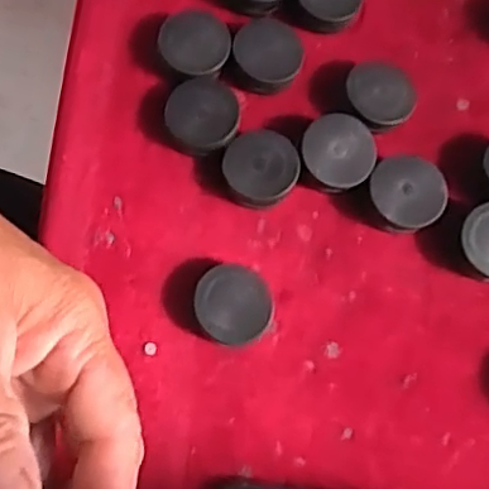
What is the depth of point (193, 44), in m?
0.322
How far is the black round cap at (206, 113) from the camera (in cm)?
32.0
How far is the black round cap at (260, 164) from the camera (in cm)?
31.4
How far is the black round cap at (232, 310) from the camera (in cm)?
29.6
